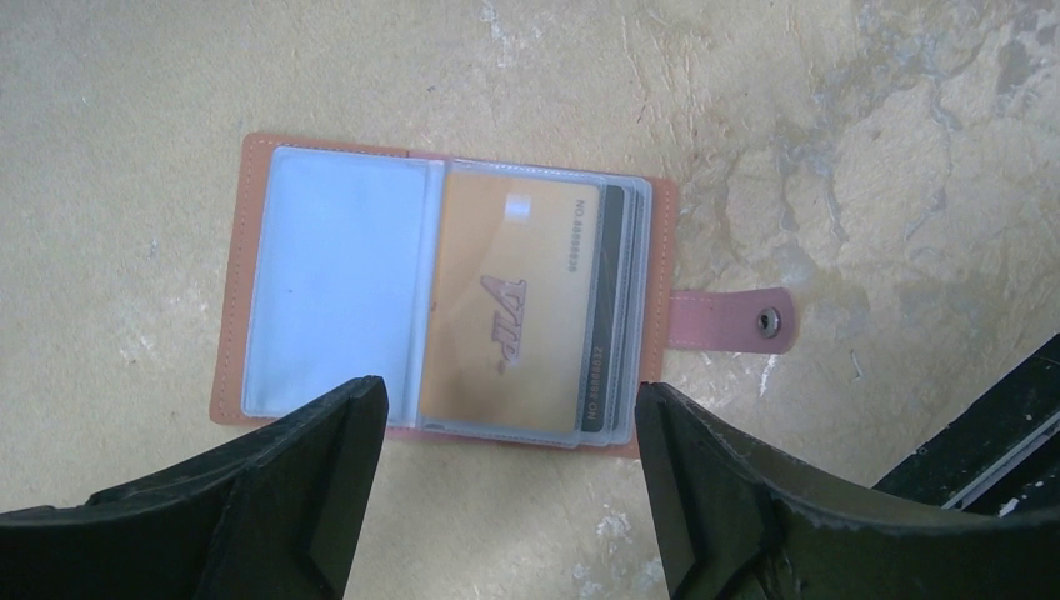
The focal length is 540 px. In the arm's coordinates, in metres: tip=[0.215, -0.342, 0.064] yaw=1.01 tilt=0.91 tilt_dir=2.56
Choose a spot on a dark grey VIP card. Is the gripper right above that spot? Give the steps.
Dark grey VIP card: at (613, 206)
Where the gripper would land: (511, 383)
Offset right in the picture ≈ 0.035 m
Offset up in the picture ≈ 0.060 m
Picture right, in the arm's axes = (cos(yaw), sin(yaw)) = (cos(1.01), sin(1.01)) = (0.532, 0.847)
Picture up, in the arm's axes = (-sin(yaw), cos(yaw)) = (-0.847, 0.532)
Move = offset right · picture right + offset up · picture up = 0.035 · (0.532, 0.847) + 0.060 · (-0.847, 0.532) = (-0.032, 0.062) m
Target = tip + move = (0.215, -0.342) + (-0.032, 0.062) = (0.183, -0.280) m
Distance to move = √((-0.032)² + 0.062²) = 0.070 m
Lined up (within 0.02 m)? 0.070 ≥ 0.02, so no
